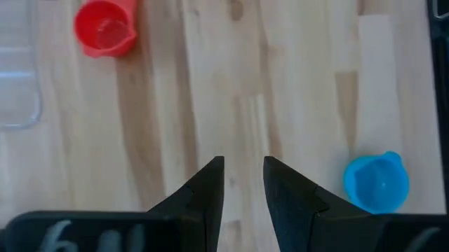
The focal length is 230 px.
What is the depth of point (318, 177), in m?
0.290
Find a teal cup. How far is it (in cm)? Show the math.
Pixel: (377, 183)
Edge pixels: (345, 190), (409, 178)
Size in pixels = sqrt((409 - 345)**2 + (190 - 178)**2) = 65 px
Physical size ~ 7.2 cm
Distance from the camera = focal length * physical size / size in pixels = 230 * 7.2 / 65 = 25.5 cm
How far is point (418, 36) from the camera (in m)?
0.299
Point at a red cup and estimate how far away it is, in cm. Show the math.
Pixel: (105, 26)
Edge pixels: (74, 29), (136, 29)
Size in pixels = 136 - 74 = 62 px
Physical size ~ 6.4 cm
Distance from the camera = focal length * physical size / size in pixels = 230 * 6.4 / 62 = 23.7 cm
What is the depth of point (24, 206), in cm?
26.7
